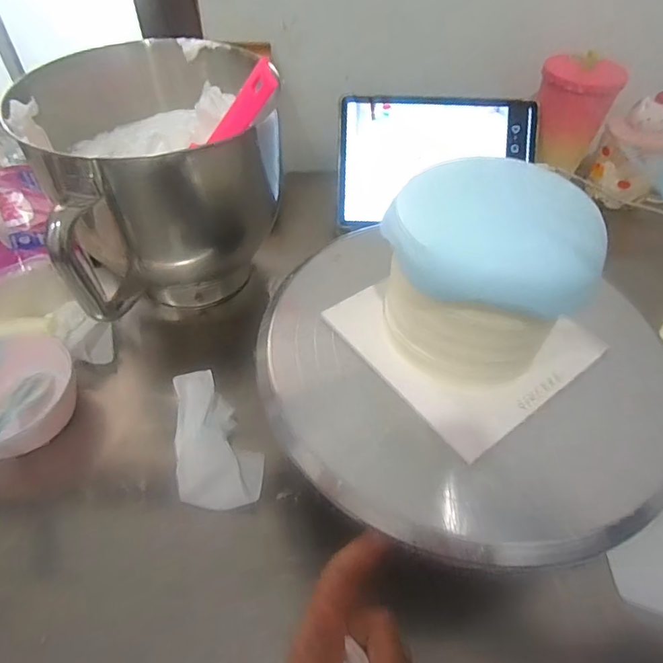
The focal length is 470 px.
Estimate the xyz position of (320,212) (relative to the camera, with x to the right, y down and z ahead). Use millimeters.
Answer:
(-16, -168, 654)

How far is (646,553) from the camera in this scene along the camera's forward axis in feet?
1.267

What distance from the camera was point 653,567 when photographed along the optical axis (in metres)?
0.379

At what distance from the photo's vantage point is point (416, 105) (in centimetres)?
60.6

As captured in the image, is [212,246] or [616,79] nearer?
[212,246]

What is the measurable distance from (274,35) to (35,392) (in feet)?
1.713

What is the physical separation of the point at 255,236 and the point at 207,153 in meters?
0.116

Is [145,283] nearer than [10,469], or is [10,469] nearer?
[10,469]

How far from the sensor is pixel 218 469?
384 mm

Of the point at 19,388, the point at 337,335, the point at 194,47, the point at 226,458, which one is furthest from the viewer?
the point at 194,47

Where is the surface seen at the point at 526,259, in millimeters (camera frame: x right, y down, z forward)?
(99, -36, 237)

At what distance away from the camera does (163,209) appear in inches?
17.14

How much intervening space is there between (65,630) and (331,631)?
0.224 meters

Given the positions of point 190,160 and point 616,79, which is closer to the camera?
point 190,160

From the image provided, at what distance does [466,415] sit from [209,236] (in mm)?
314

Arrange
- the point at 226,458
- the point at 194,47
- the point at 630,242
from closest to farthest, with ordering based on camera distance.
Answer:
the point at 226,458
the point at 194,47
the point at 630,242

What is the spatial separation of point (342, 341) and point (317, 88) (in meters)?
0.469

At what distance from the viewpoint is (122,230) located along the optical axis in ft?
1.420

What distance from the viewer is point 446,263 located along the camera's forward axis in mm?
247

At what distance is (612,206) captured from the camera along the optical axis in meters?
0.652

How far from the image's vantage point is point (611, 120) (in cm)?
62.8

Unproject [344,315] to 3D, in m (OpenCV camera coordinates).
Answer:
(0.010, -0.012, 0.350)

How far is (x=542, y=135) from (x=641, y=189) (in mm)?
155
